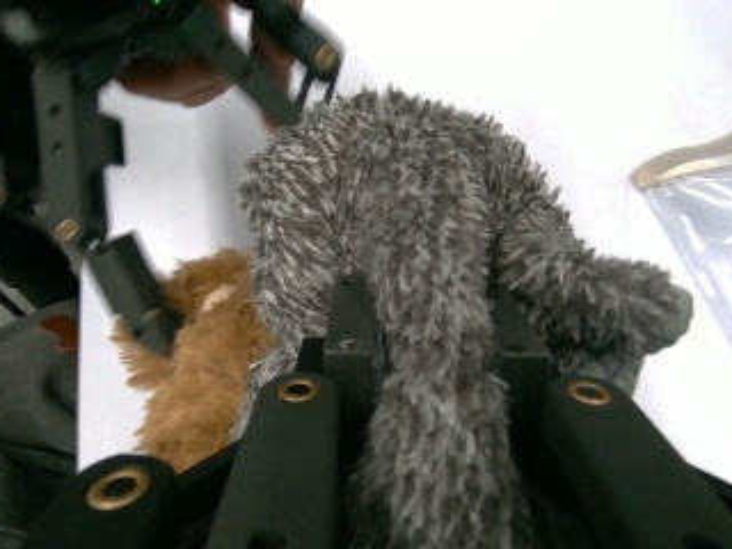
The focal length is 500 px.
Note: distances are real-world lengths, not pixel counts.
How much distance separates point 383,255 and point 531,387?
0.032 metres

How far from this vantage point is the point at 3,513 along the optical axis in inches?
10.48

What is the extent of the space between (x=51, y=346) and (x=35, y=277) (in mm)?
178

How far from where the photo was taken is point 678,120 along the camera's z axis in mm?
284

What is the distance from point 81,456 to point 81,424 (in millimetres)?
15

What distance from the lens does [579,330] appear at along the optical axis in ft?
0.301

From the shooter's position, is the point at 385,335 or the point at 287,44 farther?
the point at 287,44

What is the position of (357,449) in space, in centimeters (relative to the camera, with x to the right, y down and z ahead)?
(-0.1, 2.6, 7.3)

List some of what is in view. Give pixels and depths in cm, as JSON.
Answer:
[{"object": "grey cloth", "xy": [419, 344], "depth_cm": 7.3}]

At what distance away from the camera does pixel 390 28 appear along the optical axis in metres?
0.332

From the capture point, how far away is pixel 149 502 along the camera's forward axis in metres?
0.053

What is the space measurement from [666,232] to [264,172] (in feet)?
0.752

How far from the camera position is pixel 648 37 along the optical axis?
313mm

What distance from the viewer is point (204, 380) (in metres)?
0.132

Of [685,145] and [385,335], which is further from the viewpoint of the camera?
[685,145]

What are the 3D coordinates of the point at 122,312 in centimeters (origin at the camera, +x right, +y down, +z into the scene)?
(-7.3, 1.1, 14.9)

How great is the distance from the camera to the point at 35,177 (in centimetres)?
14.7

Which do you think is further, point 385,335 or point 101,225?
point 101,225
